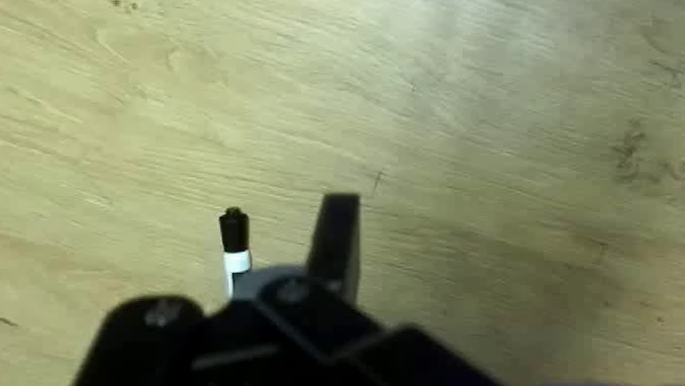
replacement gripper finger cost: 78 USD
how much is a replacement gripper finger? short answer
78 USD

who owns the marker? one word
unknown

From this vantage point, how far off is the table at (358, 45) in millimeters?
Looks like 469 millimeters.

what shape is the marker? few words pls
long thin cylinder

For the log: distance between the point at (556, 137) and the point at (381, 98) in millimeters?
Around 115 millimeters, point to point.

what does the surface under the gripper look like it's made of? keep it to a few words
wood or wood-look laminate

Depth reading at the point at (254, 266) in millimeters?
I'd estimate 518 millimeters.

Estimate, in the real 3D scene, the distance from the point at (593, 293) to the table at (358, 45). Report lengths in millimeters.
It comes to 225 millimeters.

